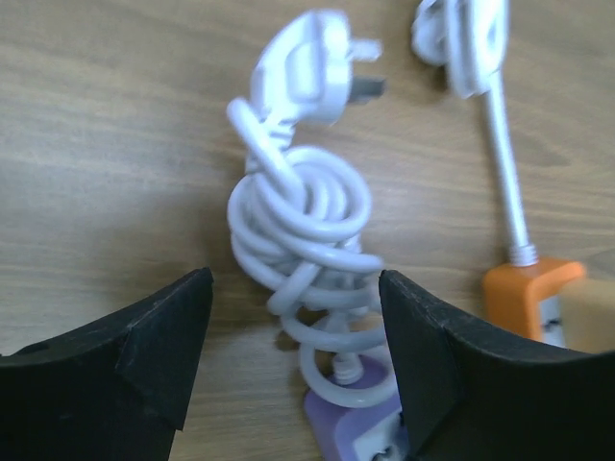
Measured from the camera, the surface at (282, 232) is 13.5 cm away.
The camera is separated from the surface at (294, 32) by 12.8 cm.
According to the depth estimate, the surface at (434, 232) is 21.5 cm from the camera.
